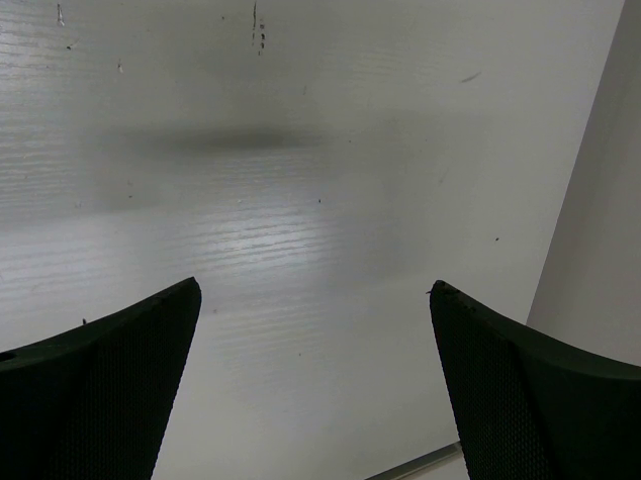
From the look of it, the spot at pixel (215, 304) is 21.0 cm from the camera.
The range from the camera to the spot at pixel (55, 103) is 14.9 cm.
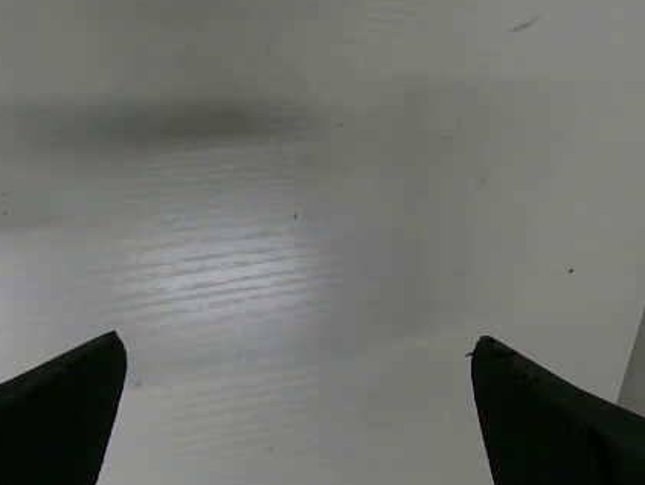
From the look of it, the spot at pixel (170, 209) is 18.9 cm from the camera.
The range from the camera to the spot at pixel (590, 136) is 25.1 cm.
